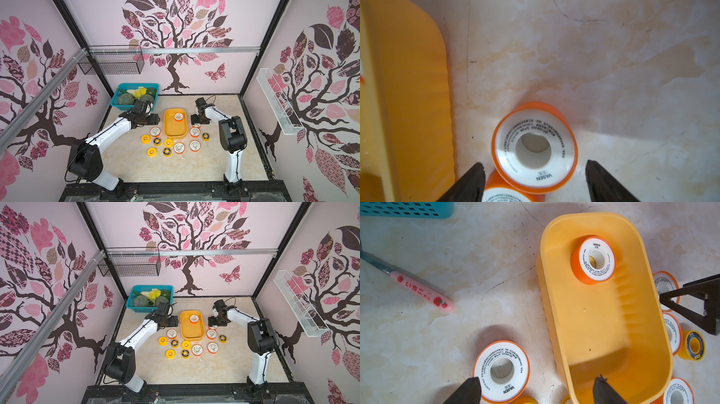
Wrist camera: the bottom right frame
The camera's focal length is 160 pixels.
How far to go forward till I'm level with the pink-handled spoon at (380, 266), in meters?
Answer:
The pink-handled spoon at (380, 266) is 0.12 meters ahead.
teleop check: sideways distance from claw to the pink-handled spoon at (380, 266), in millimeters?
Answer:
Something like 183 millimeters to the left.
